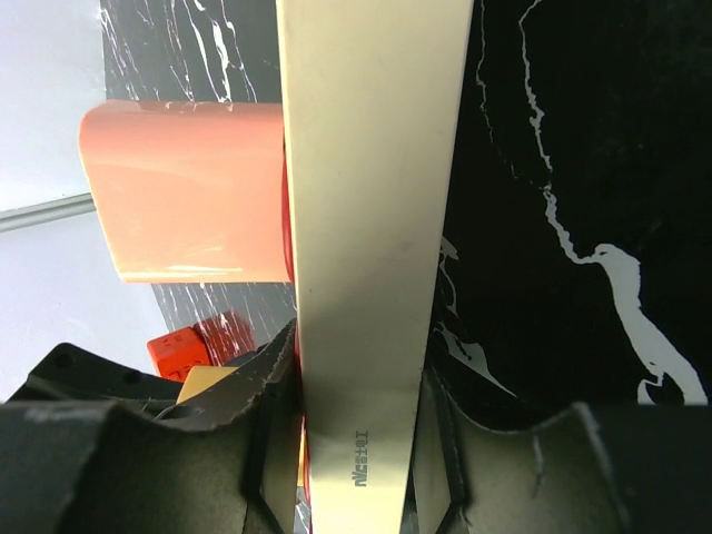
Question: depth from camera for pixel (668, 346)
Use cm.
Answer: Estimated at 8.2 cm.

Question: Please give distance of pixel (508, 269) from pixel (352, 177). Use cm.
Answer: Roughly 5.3 cm in a straight line.

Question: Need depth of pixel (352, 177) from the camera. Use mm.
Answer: Around 76 mm.

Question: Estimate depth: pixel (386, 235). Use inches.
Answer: 3.2 in, roughly.

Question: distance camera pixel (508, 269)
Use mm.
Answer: Looks like 108 mm.

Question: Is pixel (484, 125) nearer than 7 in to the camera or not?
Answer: yep

